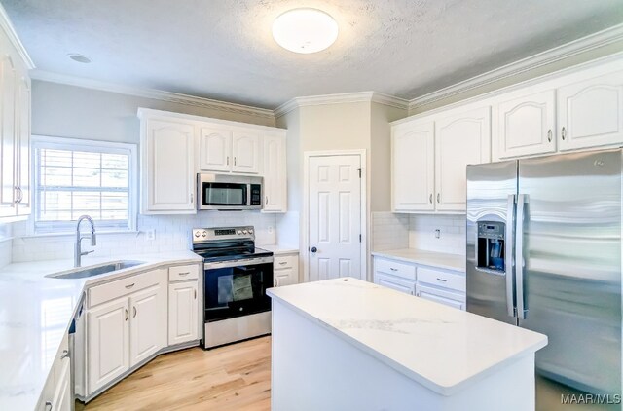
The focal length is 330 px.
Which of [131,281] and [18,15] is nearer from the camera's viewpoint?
[18,15]

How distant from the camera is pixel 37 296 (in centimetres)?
180

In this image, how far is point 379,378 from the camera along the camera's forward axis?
46.3 inches

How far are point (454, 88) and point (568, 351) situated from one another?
2.53 metres

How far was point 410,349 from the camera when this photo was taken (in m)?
1.15

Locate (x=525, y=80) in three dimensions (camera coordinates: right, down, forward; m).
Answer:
(1.86, -1.09, 2.89)

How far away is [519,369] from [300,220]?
276 centimetres

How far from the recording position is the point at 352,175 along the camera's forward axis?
363cm

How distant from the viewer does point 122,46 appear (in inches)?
101

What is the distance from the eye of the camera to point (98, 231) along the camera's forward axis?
326cm

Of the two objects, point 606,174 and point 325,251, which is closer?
point 606,174

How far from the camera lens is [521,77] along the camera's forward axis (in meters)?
2.94

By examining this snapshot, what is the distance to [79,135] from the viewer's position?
10.5ft

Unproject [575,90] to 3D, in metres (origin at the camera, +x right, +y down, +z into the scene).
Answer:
(1.84, -0.80, 2.30)

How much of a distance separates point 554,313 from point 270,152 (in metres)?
3.01

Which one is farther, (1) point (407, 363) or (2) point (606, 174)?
(2) point (606, 174)

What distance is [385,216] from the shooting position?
374 cm

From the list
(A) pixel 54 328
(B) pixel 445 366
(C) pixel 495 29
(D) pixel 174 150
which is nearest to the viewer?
(B) pixel 445 366

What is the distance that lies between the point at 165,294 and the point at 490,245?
2.79 m

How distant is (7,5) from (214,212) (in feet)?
7.74

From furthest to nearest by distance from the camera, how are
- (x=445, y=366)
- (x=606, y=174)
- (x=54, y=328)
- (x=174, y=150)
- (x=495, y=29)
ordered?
(x=174, y=150)
(x=495, y=29)
(x=606, y=174)
(x=54, y=328)
(x=445, y=366)

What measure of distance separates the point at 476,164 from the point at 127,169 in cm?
337

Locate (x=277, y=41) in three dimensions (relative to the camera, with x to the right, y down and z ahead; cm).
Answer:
(-22, -108, 219)
